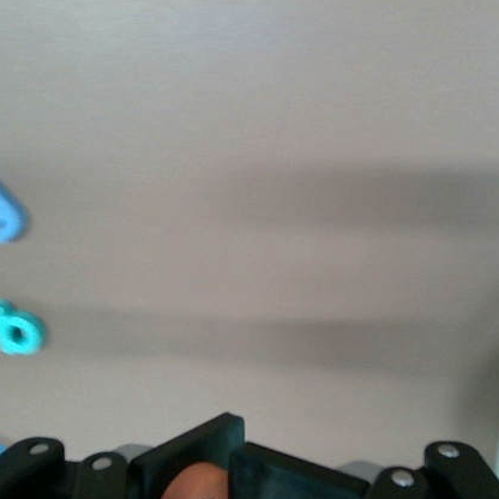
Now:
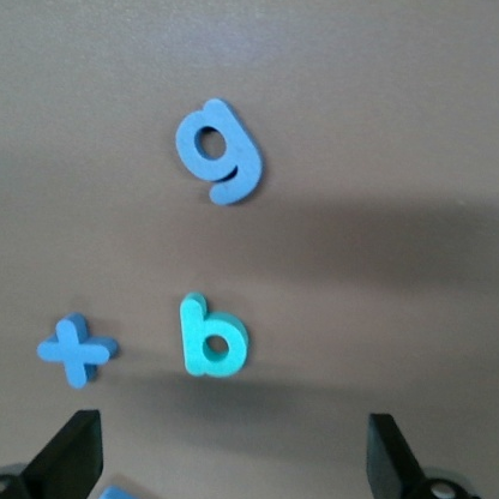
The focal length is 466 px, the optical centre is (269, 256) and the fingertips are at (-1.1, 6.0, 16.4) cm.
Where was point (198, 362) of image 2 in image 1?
[7, 344]
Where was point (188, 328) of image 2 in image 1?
out of view
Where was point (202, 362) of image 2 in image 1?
[8, 344]
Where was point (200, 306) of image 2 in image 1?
[1, 308]
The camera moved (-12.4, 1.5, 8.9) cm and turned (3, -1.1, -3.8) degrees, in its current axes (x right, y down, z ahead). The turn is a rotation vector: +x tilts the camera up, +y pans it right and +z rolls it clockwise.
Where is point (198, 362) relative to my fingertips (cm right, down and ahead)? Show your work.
Match in image 1: (7, 344)
Lens distortion: small
With the camera's turn undone = (7, 344) rotated by (-3, 1.1, 3.8) degrees = (10, 351)
Shift in x = 10 - 198 = -188 px
Pixels from centre = 10 - 269 = -259 px
Depth = (focal length * move right - pixels from centre * move ahead) / shift = (466 * (-12.4) - (-259) * 8.9) / (-188) = (-5778.4 - (-2305.1)) / (-188) = -3473.3 / (-188) = 18.5 cm
Right of the camera = (x - centre x) * depth / focal length = (198 - 269) * 18.5 / 466 = -2.8 cm
Down from the camera = (y - centre y) * depth / focal length = (362 - 256) * 18.5 / 466 = 4.2 cm
From the fingertips = (right, down, depth) - fingertips = (-2.8, 4.2, 18.5) - (-1.1, 6.0, 16.4) = (-1.7, -1.8, 2.1) cm
Is that point where the fingertips would close? no
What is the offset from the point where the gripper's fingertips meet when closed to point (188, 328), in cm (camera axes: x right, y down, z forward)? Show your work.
Match in image 1: out of view, so can't triangulate
Estimated depth ≈ 17.7 cm
Right of the camera = (x - centre x) * depth / focal length = (188 - 269) * 17.7 / 466 = -3.1 cm
Down from the camera = (y - centre y) * depth / focal length = (328 - 256) * 17.7 / 466 = 2.7 cm
From the fingertips = (right, down, depth) - fingertips = (-3.1, 2.7, 17.7) - (-1.1, 6.0, 16.4) = (-2.0, -3.3, 1.3) cm
Is that point where the fingertips would close? no
